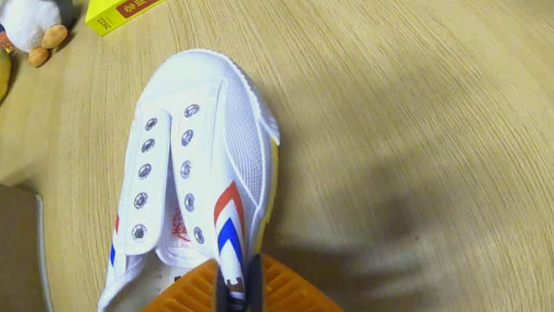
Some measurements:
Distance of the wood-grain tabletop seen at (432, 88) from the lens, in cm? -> ~22.2 cm
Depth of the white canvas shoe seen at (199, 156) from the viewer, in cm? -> ~15.0 cm
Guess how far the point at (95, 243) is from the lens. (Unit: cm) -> ~25.5 cm
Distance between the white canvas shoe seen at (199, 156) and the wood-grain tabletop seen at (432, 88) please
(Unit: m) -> ~0.184 m
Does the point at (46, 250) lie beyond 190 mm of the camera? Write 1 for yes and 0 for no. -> 1
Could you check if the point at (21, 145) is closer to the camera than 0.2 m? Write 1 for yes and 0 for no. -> 0
